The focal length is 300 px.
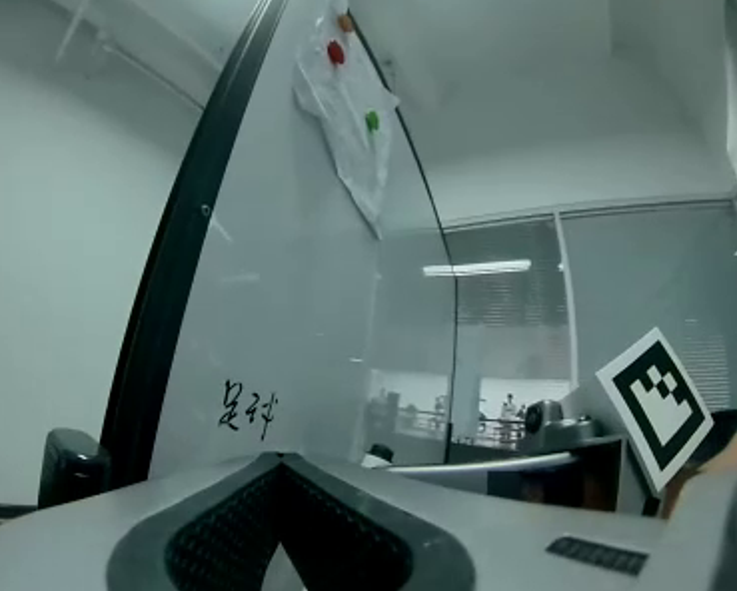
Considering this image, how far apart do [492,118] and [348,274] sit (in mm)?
2573

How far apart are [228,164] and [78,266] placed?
202.0cm

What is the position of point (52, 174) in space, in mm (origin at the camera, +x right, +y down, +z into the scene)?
(-1838, -795, 1109)

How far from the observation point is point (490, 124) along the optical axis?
2.22m

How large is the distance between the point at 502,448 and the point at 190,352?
1895 millimetres

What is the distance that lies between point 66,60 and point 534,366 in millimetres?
3588

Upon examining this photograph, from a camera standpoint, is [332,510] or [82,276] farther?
[82,276]

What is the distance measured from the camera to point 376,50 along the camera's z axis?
2.05m

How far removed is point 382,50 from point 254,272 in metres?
2.68

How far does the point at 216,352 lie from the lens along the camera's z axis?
132 mm

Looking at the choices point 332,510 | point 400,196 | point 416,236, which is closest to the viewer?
point 332,510

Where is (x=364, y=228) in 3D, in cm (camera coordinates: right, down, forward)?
(-0.3, -7.2, 32.9)

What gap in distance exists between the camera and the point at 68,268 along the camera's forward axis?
1223 millimetres

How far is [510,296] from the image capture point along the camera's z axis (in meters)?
1.84

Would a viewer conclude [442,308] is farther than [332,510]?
Yes

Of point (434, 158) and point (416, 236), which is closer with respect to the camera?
point (416, 236)

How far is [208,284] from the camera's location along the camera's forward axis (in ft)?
0.42

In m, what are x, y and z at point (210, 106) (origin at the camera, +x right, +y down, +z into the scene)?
(-0.082, -0.110, 0.139)

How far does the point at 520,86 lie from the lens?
219.3cm

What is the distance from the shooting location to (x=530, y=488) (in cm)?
12.3

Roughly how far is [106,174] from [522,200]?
279.6 cm

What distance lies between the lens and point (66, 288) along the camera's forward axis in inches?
47.49

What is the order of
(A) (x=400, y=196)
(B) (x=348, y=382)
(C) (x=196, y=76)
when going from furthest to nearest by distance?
(C) (x=196, y=76), (A) (x=400, y=196), (B) (x=348, y=382)
